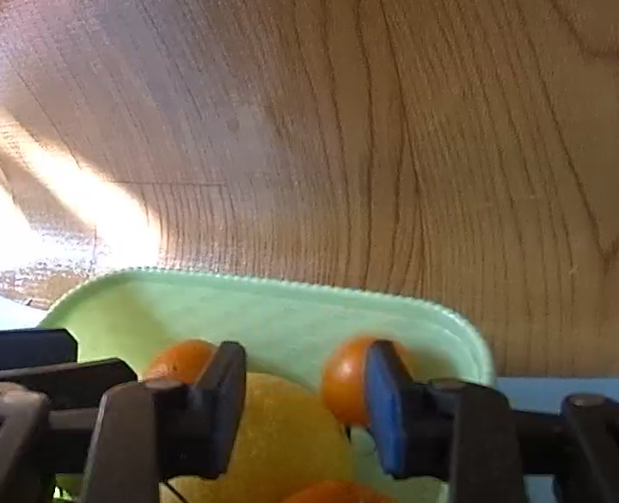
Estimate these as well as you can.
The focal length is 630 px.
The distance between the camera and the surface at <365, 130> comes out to 24.5 centimetres.
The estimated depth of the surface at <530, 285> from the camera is 26.0 centimetres.
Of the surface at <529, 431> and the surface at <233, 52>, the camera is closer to the surface at <529, 431>.
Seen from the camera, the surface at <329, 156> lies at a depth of 26.1 centimetres.
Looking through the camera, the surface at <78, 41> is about 25.3 centimetres away.
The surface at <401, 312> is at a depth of 21.5 centimetres.
